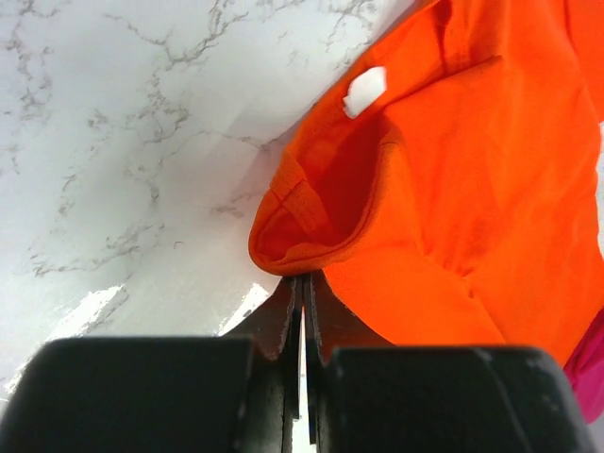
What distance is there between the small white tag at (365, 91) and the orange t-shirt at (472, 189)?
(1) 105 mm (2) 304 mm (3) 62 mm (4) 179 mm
(1)
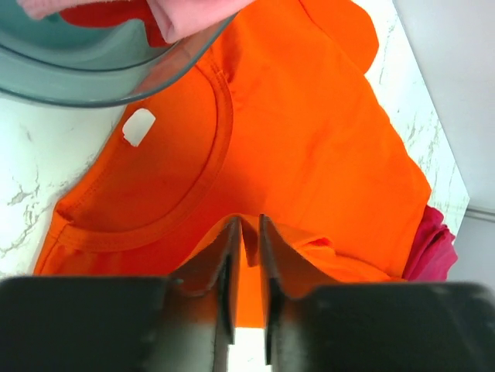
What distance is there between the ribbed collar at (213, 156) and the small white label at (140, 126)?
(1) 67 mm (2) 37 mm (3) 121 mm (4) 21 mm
(1)
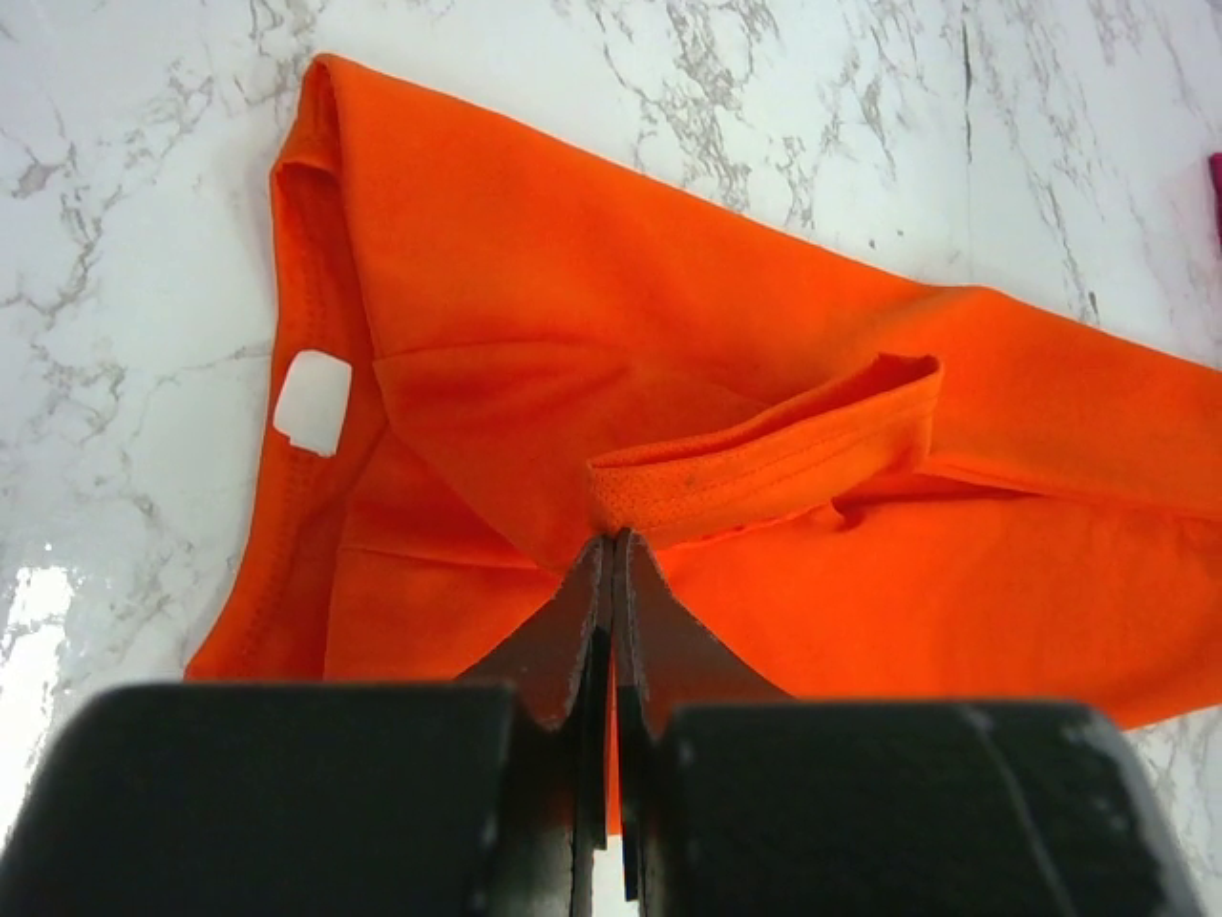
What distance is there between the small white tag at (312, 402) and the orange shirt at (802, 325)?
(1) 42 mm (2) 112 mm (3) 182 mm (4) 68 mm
(3)
